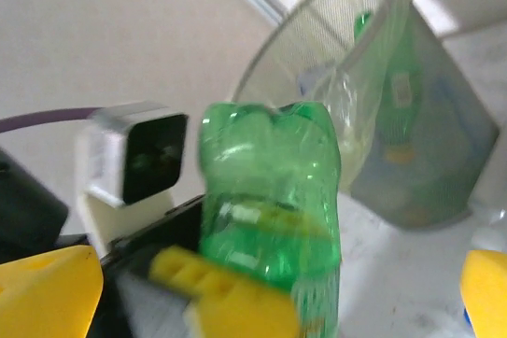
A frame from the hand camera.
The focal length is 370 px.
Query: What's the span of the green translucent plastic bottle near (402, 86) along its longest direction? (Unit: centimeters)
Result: About 14.3 cm.
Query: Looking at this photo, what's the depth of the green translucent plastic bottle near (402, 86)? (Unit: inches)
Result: The camera is 14.2 in from the green translucent plastic bottle near (402, 86).
